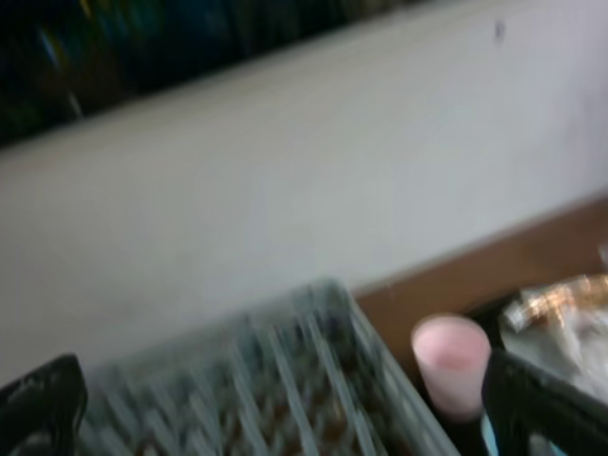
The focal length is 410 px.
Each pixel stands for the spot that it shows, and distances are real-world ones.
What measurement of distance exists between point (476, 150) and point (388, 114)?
168mm

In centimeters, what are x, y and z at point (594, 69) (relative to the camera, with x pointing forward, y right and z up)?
(65.4, 45.3, 24.8)

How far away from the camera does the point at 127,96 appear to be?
0.50 metres

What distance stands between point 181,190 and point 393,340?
0.36 metres

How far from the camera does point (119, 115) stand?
1.656ft

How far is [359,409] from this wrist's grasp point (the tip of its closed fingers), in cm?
43.4

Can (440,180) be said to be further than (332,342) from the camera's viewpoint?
Yes

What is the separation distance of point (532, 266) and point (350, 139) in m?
0.34

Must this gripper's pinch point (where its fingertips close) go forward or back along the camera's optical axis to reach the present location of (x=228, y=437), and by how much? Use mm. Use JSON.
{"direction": "forward", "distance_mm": 403}

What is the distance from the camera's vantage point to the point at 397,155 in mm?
622

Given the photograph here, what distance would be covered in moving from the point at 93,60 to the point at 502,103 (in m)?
0.57

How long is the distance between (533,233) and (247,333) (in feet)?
1.65

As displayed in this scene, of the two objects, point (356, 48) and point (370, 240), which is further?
point (370, 240)

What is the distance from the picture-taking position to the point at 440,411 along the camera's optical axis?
46.9 centimetres

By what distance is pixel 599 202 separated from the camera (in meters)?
0.73

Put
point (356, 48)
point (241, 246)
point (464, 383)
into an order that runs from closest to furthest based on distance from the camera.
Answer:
point (464, 383)
point (356, 48)
point (241, 246)

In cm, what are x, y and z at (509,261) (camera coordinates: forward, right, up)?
(66.2, 32.5, -5.3)

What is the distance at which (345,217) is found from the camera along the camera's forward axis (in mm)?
640

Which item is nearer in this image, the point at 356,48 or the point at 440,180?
the point at 356,48

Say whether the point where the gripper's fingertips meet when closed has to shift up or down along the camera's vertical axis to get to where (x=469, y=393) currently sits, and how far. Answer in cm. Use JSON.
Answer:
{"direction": "down", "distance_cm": 13.9}

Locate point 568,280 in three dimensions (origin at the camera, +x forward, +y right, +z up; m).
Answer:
(0.595, 0.374, -0.075)

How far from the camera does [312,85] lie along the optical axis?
55.1 centimetres

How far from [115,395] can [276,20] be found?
1.766 feet

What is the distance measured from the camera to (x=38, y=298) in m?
0.56

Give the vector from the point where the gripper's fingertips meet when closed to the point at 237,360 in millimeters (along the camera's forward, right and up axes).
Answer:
(485, -90, -154)

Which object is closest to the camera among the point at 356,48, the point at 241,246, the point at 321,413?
the point at 321,413

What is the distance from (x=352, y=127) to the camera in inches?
23.10
